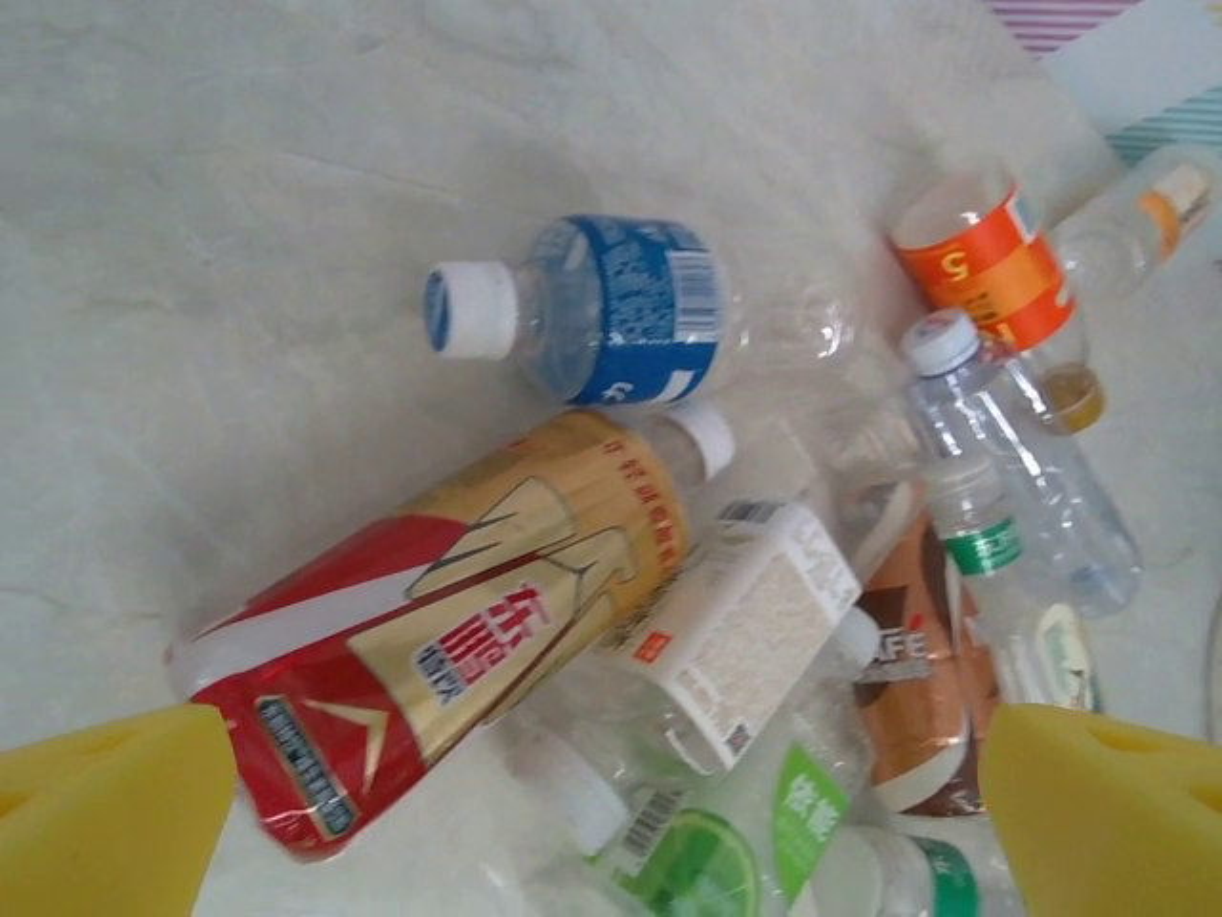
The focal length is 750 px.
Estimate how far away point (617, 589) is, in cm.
21.8
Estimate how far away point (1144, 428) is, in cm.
51.3
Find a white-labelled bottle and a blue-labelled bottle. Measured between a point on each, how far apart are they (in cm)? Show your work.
White-labelled bottle: at (1127, 230), depth: about 42.3 cm
Blue-labelled bottle: at (621, 310), depth: about 22.8 cm
Difference in the image plane: about 30.7 cm
Depth difference = 42.3 - 22.8 = 19.5 cm
Total distance = sqrt(difference in the image plane^2 + depth difference^2) = sqrt(30.7^2 + 19.5^2) = 36.4 cm
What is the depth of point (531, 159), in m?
0.29
